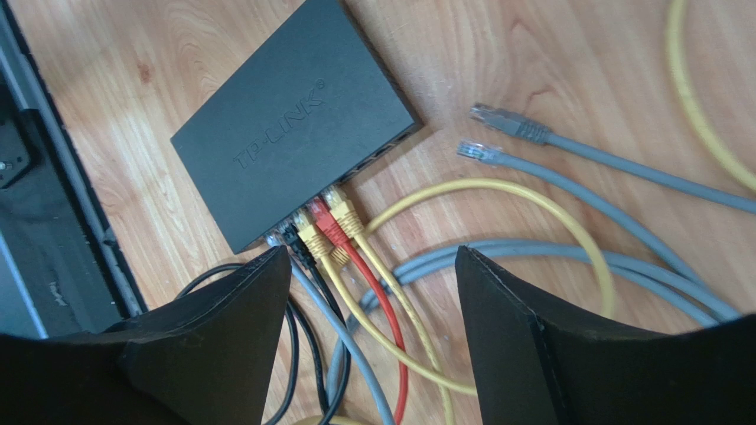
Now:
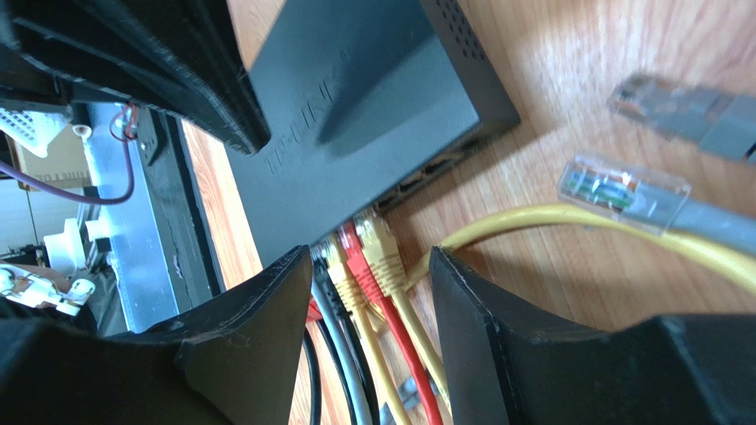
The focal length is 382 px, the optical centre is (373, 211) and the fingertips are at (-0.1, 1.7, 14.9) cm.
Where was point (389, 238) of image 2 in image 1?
[347, 200]
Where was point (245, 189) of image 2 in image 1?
[206, 186]
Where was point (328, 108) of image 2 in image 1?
[303, 117]
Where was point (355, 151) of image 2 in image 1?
[329, 144]
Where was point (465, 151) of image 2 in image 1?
[398, 141]
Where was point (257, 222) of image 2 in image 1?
[222, 209]
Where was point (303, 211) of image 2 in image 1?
[279, 191]
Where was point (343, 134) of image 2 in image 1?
[317, 133]
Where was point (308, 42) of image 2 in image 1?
[285, 75]
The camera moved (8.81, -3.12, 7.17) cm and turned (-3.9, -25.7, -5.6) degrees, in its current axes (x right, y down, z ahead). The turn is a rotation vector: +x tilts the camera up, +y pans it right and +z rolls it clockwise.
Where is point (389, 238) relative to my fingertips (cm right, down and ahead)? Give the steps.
Match in image 1: (347, 200)
Lens distortion: small
With the camera's turn undone = (347, 200) rotated by (3.9, 25.7, 5.6) degrees = (529, 178)
Shift in x = 529 − 389 = 140 px
Pixels from centre = 529 − 373 = 156 px
Depth = (focal length × move right − pixels from centre × move ahead) ÷ shift = (382 × 8.81 − 156 × 7.17) ÷ 140 = (3365.42 − 1118.52) ÷ 140 = 2246.9 ÷ 140 = 16.0 cm
Right of the camera = (x − centre x) × depth ÷ focal length = (389 − 373) × 16.0 ÷ 382 = 0.7 cm
Down from the camera = (y − centre y) × depth ÷ focal length = (238 − 211) × 16.0 ÷ 382 = 1.1 cm
Offset = (right, down, depth) − fingertips = (0.7, 1.1, 16.0) − (-0.1, 1.7, 14.9) = (0.8, -0.6, 1.1) cm
Would the fingertips close on that exact spot? maybe
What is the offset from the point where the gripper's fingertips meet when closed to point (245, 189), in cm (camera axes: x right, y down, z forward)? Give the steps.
Match in image 1: (206, 186)
Lens distortion: small
With the camera's turn undone = (206, 186) rotated by (3.9, 25.7, 5.6) degrees = (390, 156)
Shift in x = 390 − 245 = 145 px
Pixels from centre = 390 − 373 = 17 px
Depth = (focal length × move right − pixels from centre × move ahead) ÷ shift = (382 × 8.81 − 17 × 7.17) ÷ 145 = (3365.42 − 121.89) ÷ 145 = 3243.53 ÷ 145 = 22.4 cm
Right of the camera = (x − centre x) × depth ÷ focal length = (245 − 373) × 22.4 ÷ 382 = -7.5 cm
Down from the camera = (y − centre y) × depth ÷ focal length = (189 − 211) × 22.4 ÷ 382 = -1.3 cm
Offset = (right, down, depth) − fingertips = (-7.5, -1.3, 22.4) − (-0.1, 1.7, 14.9) = (-7.4, -3.0, 7.5) cm
Would the fingertips close on that exact spot? no
